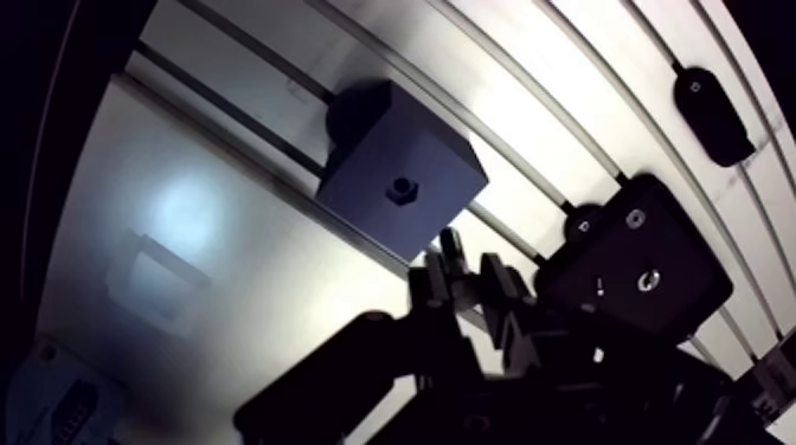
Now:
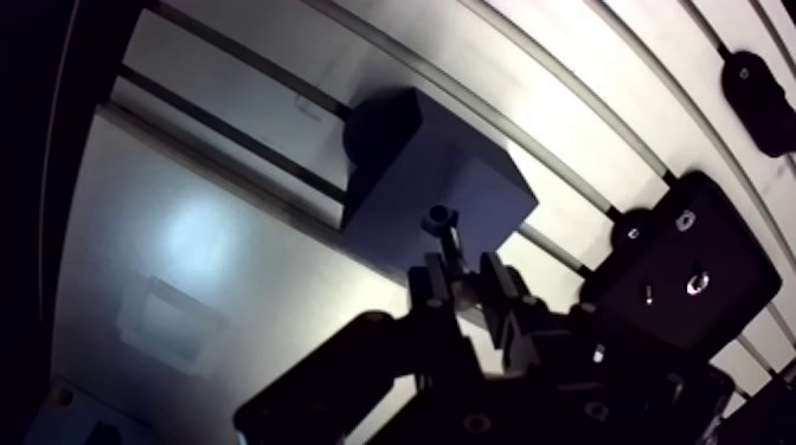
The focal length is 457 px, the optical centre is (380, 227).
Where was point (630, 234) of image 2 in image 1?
[581, 227]
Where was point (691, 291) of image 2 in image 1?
[642, 288]
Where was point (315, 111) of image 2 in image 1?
[303, 95]
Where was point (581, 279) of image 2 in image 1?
[535, 267]
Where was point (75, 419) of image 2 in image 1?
[55, 374]
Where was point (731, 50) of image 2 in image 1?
[684, 65]
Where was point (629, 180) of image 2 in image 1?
[582, 177]
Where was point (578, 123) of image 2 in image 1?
[535, 121]
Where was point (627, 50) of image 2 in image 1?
[583, 59]
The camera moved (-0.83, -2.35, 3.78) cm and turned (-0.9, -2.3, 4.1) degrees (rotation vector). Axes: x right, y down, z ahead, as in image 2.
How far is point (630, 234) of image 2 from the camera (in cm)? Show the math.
Match in image 1: (581, 227)
Lens distortion: too large to triangulate
Depth ≈ 30.1 cm
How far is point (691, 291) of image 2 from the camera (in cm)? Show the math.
Match in image 1: (642, 288)
Lens distortion: too large to triangulate
Depth ≈ 33.1 cm
